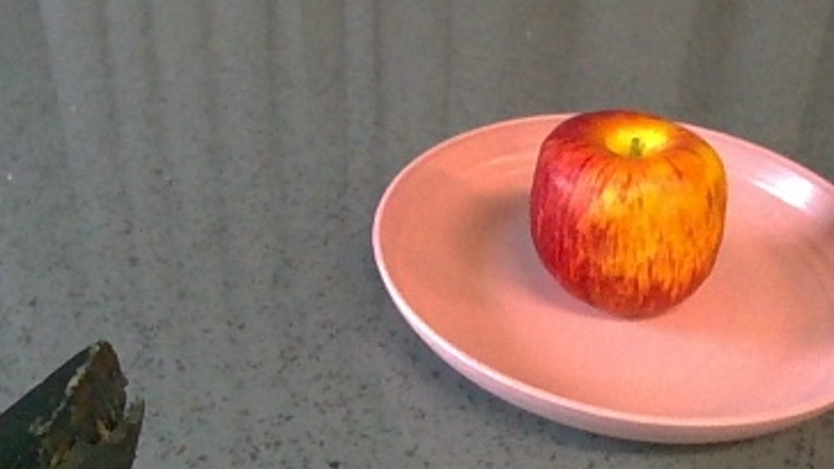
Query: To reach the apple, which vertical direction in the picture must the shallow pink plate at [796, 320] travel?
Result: up
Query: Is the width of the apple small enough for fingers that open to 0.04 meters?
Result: no
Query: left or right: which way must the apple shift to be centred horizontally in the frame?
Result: left
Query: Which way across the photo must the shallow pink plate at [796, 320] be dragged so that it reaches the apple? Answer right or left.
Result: left
